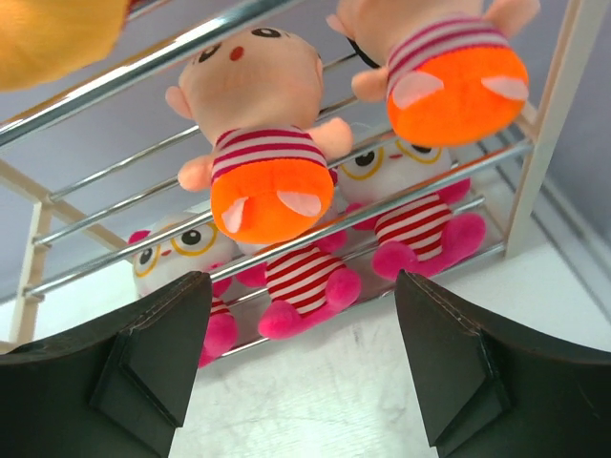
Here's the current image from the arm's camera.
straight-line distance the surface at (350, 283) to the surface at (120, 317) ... 281 millimetres
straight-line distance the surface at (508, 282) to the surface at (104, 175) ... 442 millimetres
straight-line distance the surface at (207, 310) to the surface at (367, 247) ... 289 millimetres
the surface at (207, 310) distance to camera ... 146 millimetres
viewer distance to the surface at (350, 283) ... 358 millimetres
